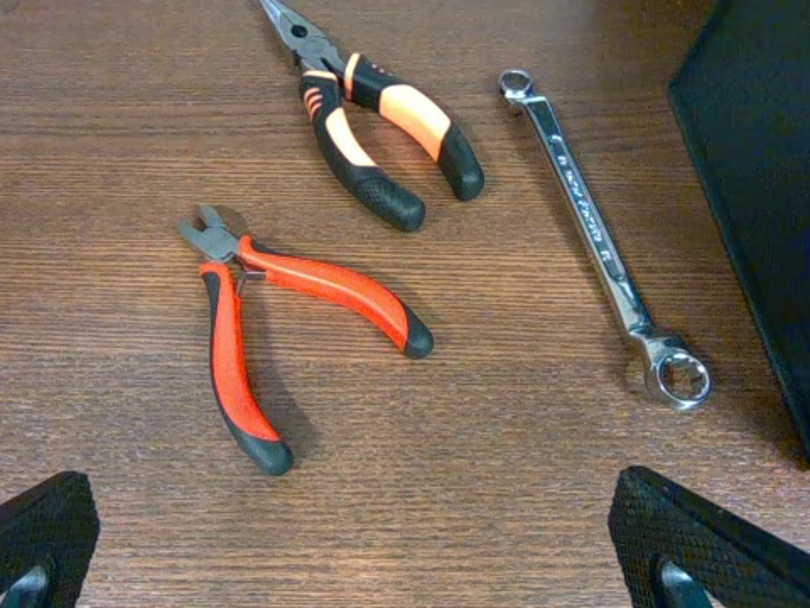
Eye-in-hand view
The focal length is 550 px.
(1) If the wrench located at 672,363 is the target, is a leftward correction in the camera view the wrong move?
Solution: Yes
(2) When shrinking the frame from the left edge only, which survives the crop longest, the wrench located at 672,363 or the red pliers located at 319,279?
Solution: The wrench
